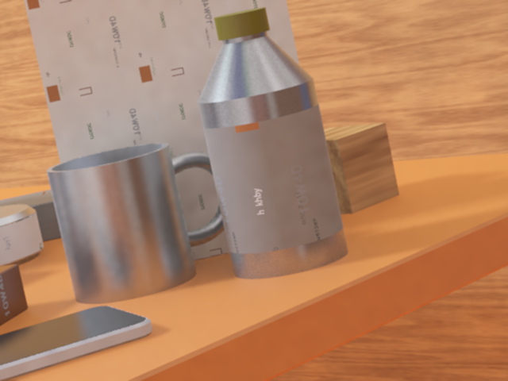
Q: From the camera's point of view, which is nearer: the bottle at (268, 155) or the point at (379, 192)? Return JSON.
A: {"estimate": "bottle at (268, 155)"}
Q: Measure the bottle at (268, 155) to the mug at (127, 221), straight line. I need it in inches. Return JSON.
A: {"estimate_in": 3.6}
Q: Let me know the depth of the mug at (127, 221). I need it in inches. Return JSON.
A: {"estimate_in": 37.2}
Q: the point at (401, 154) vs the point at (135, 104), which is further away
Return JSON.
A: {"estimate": "point at (401, 154)"}
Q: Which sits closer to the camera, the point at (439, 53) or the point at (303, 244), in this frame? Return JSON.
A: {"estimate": "point at (303, 244)"}
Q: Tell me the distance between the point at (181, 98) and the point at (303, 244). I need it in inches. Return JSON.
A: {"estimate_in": 5.6}
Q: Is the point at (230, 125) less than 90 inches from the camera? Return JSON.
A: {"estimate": true}
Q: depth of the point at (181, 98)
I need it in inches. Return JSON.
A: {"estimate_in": 40.0}
